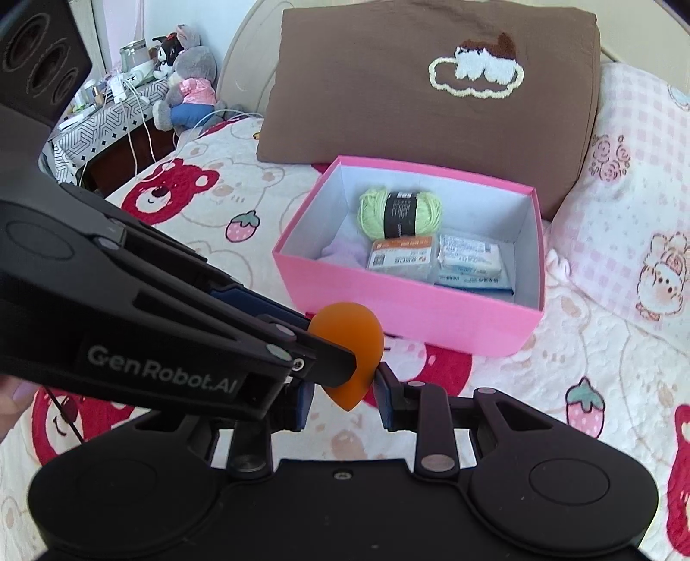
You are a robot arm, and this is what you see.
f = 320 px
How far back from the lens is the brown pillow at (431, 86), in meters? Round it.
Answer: Around 0.41 m.
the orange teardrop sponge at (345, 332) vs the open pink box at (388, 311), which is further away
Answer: the open pink box
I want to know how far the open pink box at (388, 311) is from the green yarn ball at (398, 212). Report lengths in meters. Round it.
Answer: About 0.14 m apart.
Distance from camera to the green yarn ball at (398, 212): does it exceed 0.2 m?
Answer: Yep.
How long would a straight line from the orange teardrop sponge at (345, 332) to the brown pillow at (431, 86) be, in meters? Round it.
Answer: 0.46 m or so.
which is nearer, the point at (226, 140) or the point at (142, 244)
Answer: The point at (142, 244) is the nearer one.
